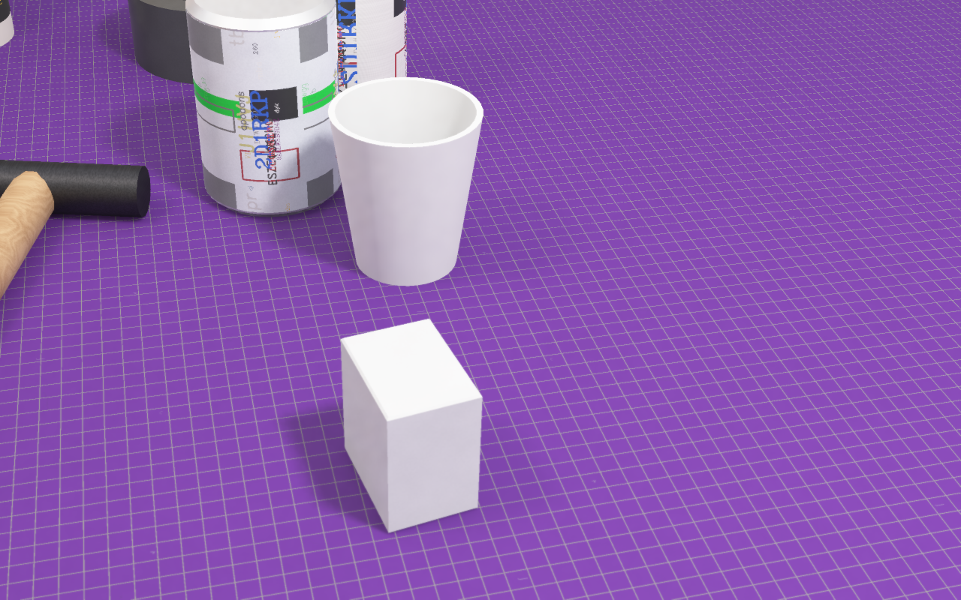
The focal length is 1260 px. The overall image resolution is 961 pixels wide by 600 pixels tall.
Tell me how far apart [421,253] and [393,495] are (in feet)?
0.541

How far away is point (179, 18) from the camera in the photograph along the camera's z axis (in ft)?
2.518

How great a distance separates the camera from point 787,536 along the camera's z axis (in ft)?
1.592

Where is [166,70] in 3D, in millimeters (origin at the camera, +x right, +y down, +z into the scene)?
(-197, -144, 792)

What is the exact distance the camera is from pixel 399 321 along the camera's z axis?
23.31 inches

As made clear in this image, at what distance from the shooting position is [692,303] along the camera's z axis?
2.007 feet

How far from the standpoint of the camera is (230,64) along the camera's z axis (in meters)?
0.612

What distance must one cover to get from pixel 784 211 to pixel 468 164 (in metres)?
0.198

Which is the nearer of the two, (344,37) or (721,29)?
(344,37)

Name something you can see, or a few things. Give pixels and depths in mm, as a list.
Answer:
- block (411, 424): 453 mm
- can (266, 102): 622 mm

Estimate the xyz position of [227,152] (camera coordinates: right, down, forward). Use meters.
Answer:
(-0.128, -0.075, 0.643)

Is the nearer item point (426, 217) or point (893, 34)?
point (426, 217)

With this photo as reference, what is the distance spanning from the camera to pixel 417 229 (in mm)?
593

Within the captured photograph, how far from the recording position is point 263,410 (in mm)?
536

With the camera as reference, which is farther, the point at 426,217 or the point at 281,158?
the point at 281,158

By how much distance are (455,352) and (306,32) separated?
0.570 feet

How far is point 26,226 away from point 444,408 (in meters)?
0.271

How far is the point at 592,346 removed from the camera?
22.87 inches
